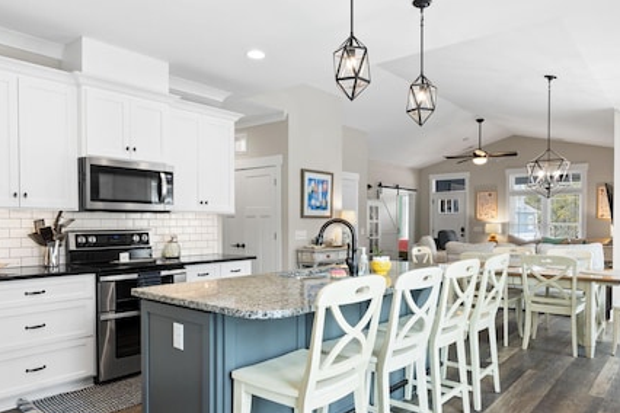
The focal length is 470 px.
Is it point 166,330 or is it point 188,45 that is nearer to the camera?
point 166,330

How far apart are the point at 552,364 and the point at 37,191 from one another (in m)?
4.27

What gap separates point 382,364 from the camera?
2163 mm

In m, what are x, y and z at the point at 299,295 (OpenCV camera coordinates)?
(-0.05, 0.41, 2.14)

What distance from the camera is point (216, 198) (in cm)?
491

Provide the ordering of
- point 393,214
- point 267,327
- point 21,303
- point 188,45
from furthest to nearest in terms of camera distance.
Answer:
point 393,214 > point 188,45 > point 21,303 > point 267,327

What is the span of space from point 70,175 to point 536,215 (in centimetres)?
1073

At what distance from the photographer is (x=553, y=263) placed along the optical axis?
4.12 metres

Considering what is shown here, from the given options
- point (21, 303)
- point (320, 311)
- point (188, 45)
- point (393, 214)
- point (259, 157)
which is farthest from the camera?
point (393, 214)

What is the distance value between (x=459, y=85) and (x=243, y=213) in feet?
12.0

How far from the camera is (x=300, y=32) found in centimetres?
363

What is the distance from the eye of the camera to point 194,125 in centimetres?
470

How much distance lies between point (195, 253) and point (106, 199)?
1.34 m

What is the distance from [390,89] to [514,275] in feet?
12.8

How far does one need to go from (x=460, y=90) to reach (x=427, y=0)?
15.1 feet

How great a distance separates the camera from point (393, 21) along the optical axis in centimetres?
339

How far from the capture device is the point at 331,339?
2.49 meters

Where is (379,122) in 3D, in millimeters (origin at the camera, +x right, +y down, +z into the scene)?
(1290, -1538, 8782)

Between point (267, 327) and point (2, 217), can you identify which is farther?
point (2, 217)

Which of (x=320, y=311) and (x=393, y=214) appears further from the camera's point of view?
(x=393, y=214)

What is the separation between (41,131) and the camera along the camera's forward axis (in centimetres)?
358

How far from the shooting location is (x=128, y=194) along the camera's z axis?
3.98m

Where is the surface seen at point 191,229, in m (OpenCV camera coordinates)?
(-1.22, 0.24, 4.97)
